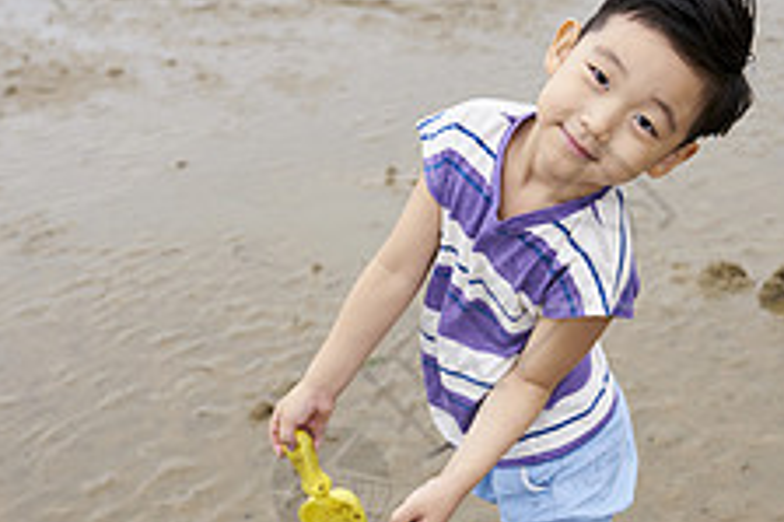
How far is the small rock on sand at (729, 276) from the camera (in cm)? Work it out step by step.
Edge pixels: (697, 278), (753, 282)
True size: about 23.2 cm
Size in pixels = sqrt((753 - 697)^2 + (282 - 278)^2) = 56 px
Focal length: about 1030 px
Distance = focal length * true size / size in pixels = 1030 * 23.2 / 56 = 426.7 cm
